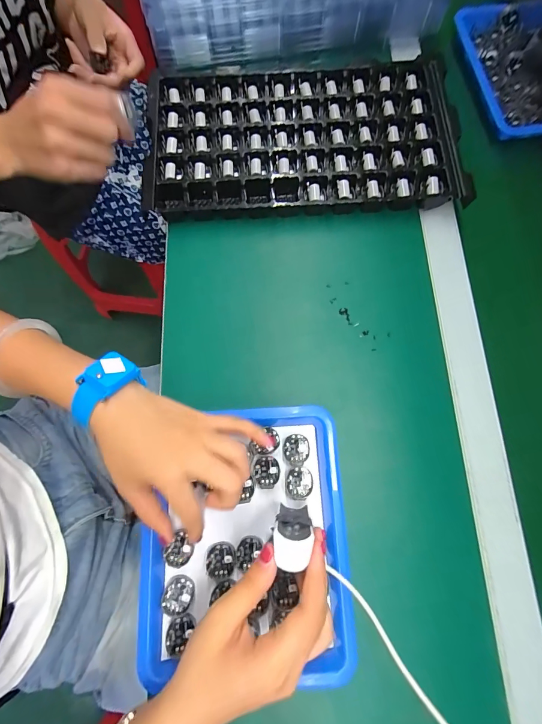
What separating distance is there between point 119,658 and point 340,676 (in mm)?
248

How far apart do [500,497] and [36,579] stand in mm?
438

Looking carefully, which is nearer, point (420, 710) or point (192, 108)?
point (420, 710)

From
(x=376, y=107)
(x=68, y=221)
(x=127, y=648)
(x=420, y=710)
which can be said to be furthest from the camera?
(x=68, y=221)

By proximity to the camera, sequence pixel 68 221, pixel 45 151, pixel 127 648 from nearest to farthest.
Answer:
pixel 45 151, pixel 127 648, pixel 68 221

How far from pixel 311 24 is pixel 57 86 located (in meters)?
0.317

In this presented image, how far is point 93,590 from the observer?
14.78 inches

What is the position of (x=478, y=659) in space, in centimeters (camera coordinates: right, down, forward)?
(17.1, 24.5, 28.3)

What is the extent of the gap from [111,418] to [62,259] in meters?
0.835

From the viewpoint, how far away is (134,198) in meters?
0.609

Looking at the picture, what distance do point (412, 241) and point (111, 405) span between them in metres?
0.345

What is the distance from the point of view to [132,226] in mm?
620

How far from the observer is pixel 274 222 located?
1.319 ft

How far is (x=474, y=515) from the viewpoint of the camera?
319 mm

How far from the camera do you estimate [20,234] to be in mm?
1155

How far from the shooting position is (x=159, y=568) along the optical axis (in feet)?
1.002

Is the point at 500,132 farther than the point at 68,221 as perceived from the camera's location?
No

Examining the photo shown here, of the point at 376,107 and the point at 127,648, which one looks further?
the point at 376,107

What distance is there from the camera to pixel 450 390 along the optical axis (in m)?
0.342

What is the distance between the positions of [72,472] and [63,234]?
451 millimetres

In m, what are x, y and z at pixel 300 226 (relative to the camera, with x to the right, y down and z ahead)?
(0.035, -0.159, 0.401)

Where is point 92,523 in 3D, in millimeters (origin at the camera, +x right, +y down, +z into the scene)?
(-192, 174, 369)

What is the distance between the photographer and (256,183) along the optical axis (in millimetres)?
391
